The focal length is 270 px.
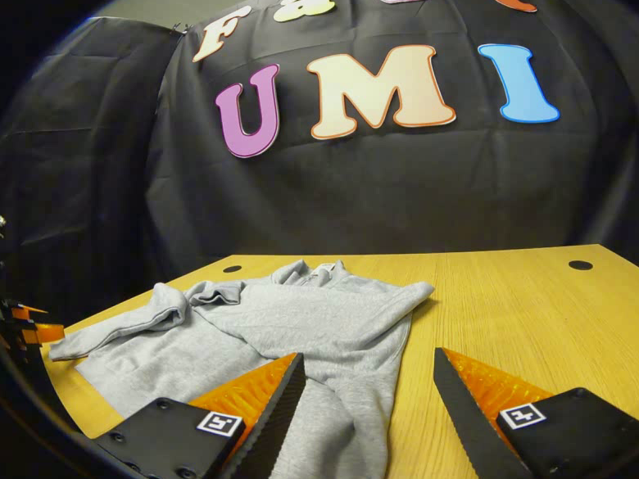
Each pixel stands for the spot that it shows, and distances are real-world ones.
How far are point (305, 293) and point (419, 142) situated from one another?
1.545 ft

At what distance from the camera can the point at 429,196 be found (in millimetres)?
591

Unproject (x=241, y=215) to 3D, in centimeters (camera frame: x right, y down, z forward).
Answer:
(-26.7, -8.9, 86.1)

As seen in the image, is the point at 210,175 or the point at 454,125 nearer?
the point at 454,125

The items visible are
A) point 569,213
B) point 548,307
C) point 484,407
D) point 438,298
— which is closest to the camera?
point 484,407

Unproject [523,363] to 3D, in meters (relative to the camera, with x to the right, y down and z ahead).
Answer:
(0.201, 0.149, 0.178)

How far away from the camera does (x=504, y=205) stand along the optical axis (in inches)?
20.20

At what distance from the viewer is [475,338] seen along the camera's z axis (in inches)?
9.90

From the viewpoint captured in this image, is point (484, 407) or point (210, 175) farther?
point (210, 175)

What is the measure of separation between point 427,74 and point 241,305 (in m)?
0.732

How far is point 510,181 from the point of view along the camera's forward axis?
49.0cm

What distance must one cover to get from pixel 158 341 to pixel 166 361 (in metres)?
0.062

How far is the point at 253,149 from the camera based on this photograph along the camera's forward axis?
76.7cm

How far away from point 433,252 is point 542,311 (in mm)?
383

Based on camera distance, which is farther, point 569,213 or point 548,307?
point 569,213

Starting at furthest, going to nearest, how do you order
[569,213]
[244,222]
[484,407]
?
1. [244,222]
2. [569,213]
3. [484,407]

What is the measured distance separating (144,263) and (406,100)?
1217mm

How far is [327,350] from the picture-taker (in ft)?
0.862

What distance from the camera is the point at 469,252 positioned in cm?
54.7

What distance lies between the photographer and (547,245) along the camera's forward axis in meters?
0.479

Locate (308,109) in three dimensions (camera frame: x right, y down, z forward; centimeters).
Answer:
(-4.7, -41.1, 65.6)

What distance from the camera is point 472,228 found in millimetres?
565

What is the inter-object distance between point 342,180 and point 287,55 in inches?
20.05
